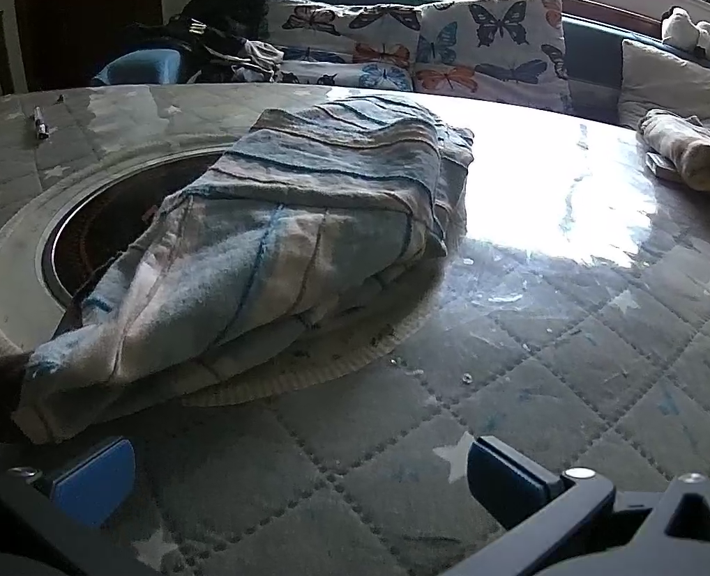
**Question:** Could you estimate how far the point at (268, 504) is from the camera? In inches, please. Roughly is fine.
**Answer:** About 7 in

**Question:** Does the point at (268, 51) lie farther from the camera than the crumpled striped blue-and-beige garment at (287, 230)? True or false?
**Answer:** True

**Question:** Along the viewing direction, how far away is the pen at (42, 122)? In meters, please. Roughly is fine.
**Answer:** About 0.51 m

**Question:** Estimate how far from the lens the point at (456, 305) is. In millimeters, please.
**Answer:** About 272 mm

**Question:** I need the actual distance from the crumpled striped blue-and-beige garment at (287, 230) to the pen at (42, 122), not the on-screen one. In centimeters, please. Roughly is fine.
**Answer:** About 46 cm

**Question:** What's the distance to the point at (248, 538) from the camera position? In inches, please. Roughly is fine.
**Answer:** About 6 in

